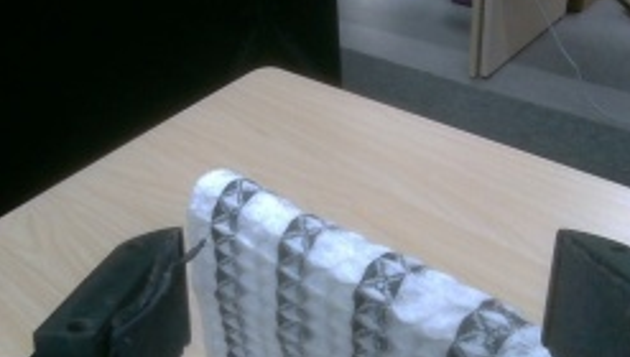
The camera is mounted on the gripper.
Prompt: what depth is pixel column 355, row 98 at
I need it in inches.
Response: Approx. 24.8 inches.

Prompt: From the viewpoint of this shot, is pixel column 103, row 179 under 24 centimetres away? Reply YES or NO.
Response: NO.

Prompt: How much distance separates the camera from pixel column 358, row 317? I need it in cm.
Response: Approx. 16.9 centimetres.

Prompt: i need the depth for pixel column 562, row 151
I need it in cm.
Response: Approx. 150.5 centimetres.

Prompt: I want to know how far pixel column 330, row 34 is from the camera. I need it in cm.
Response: Approx. 160.0 centimetres.

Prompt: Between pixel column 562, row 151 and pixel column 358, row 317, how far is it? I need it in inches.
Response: Approx. 58.7 inches.

